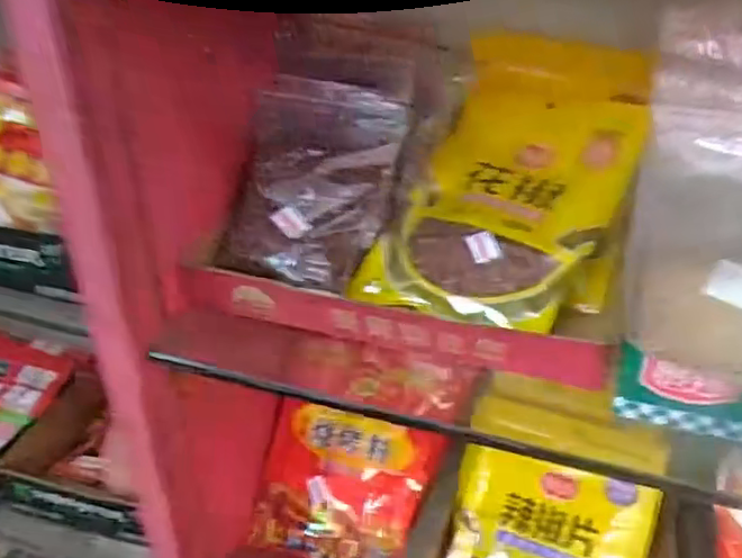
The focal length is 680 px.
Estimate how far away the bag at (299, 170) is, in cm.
48.2
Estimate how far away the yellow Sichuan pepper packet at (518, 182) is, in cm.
48.0
